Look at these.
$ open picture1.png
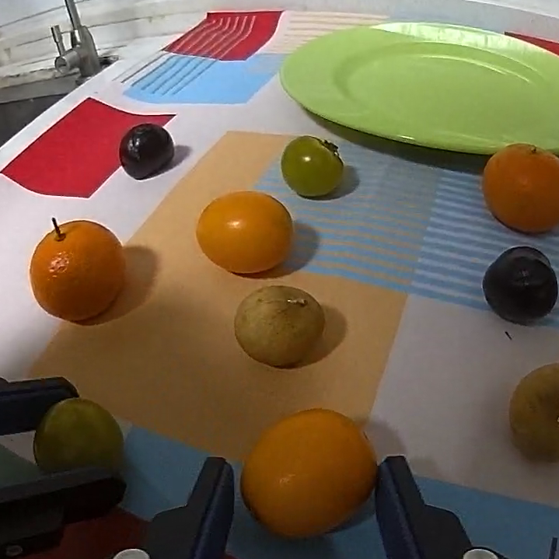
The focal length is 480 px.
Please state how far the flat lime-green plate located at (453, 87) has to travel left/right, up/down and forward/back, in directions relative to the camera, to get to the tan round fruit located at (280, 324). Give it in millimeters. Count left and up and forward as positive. 105, -161, -129
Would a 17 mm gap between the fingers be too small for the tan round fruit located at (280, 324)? yes
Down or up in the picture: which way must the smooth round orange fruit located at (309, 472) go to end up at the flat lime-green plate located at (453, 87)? up
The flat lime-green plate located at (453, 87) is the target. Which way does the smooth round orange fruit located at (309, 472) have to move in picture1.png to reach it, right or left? right
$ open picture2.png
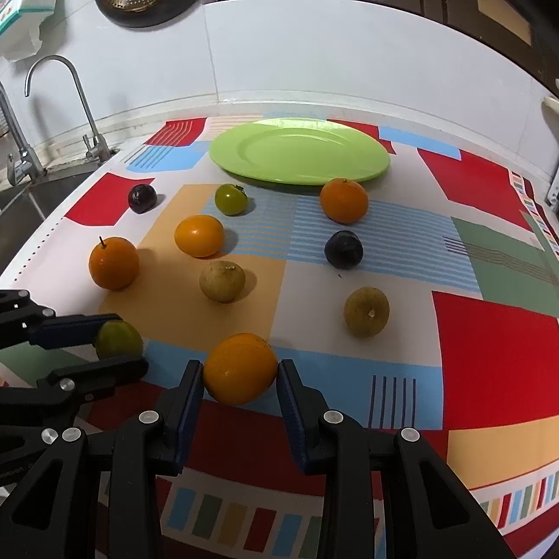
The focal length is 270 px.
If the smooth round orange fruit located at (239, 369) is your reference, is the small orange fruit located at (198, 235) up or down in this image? up
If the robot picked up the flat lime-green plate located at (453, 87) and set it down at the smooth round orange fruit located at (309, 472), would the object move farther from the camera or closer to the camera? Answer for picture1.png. closer
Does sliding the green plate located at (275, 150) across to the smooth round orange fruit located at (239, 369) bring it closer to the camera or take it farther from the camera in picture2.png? closer
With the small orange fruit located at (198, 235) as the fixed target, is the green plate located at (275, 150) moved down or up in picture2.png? down
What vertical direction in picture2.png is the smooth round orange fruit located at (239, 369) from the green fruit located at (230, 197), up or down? down
